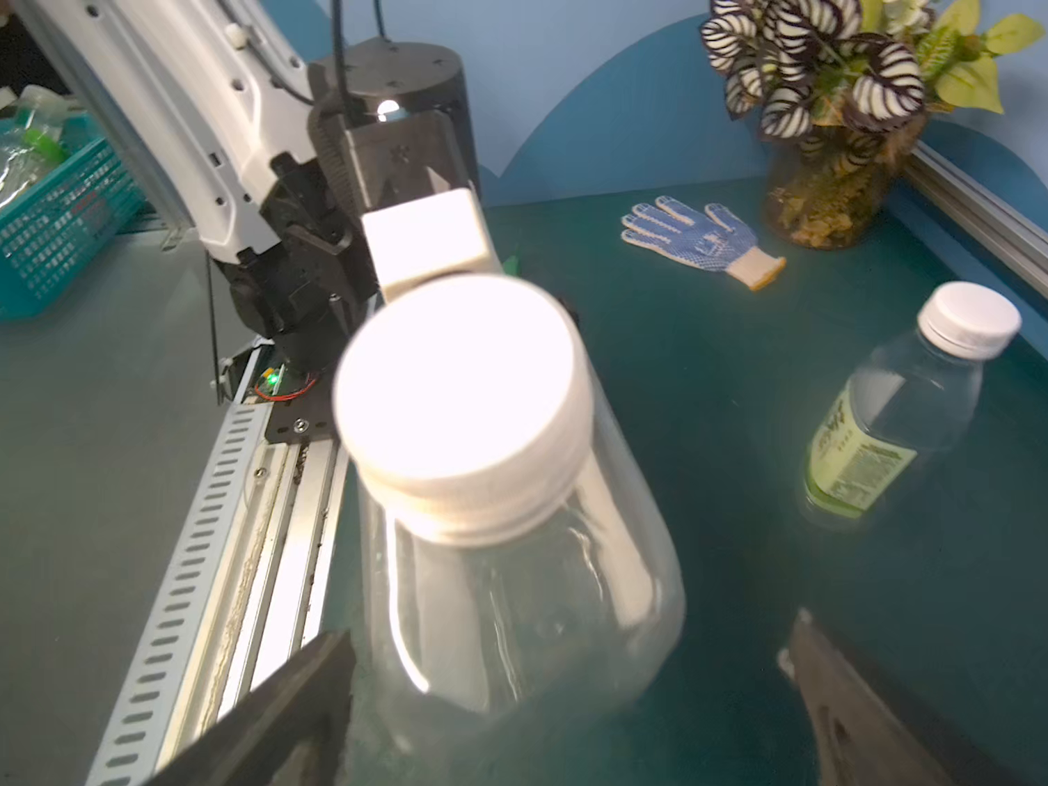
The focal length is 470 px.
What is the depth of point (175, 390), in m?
0.505
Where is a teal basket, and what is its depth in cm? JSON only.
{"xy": [53, 210], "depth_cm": 59.0}
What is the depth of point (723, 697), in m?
0.318
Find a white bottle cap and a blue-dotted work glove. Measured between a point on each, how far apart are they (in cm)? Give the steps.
White bottle cap: at (461, 384), depth ≈ 6.8 cm
Blue-dotted work glove: at (702, 241), depth ≈ 64.2 cm
Offset in the image plane ≈ 27.6 cm
Depth offset = 64.2 - 6.8 = 57.4 cm
Distance = √(offset in the image plane² + depth offset²) = √(27.6² + 57.4²) = 63.7 cm
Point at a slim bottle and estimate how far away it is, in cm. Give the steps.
Position in the image: (902, 410)
Edges: (805, 511), (1008, 300)
Apparent span = √((1008 - 805)² + (511 - 300)²) = 293 px
Physical span ≈ 19.2 cm
Distance from the camera = focal length × physical span / apparent span = 470 × 19.2 / 293 = 30.8 cm
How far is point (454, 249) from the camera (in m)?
0.122
